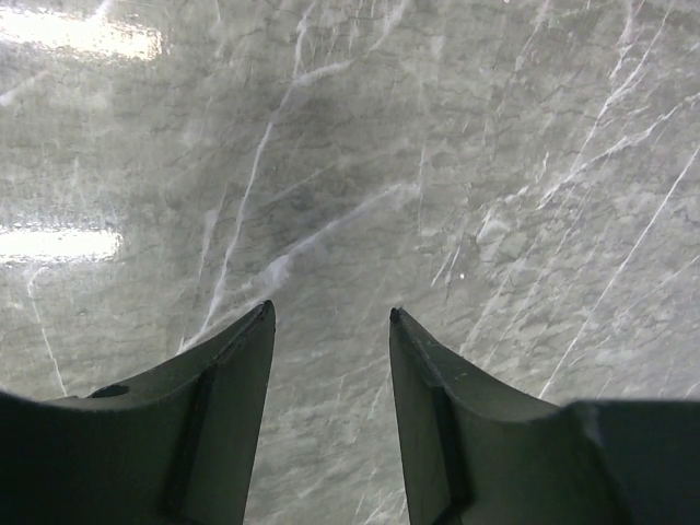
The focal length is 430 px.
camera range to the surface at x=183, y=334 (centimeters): 22
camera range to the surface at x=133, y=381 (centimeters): 8
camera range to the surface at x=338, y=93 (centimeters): 21
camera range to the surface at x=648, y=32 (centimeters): 26
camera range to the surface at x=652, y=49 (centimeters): 27
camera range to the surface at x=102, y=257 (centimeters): 19
